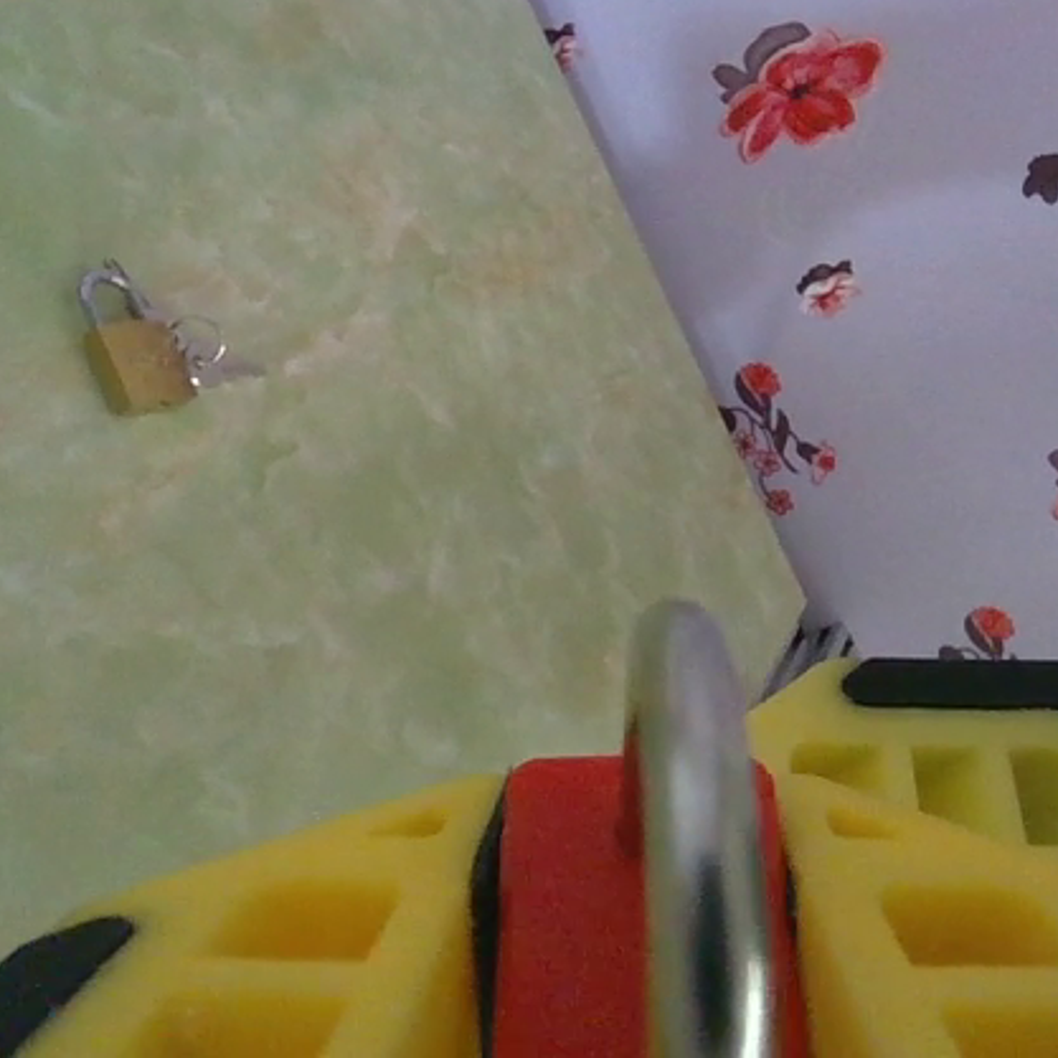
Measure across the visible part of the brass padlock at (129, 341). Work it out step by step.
Real size ≈ 2.5 cm
Endpoints: (88, 360), (167, 325)
Size in the image = √((167 - 88)² + (360 - 325)²) = 86 px
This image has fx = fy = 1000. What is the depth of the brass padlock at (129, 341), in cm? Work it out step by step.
Depth = focal length · real size / size in the image = 1000 · 2.5 / 86 = 29.1 cm
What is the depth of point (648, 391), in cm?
61.1
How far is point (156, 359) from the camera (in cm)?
28.3
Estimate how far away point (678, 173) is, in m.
0.74
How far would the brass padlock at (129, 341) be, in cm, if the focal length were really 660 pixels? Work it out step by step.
Depth = focal length · real size / size in the image = 660 · 2.5 / 86 = 19.2 cm
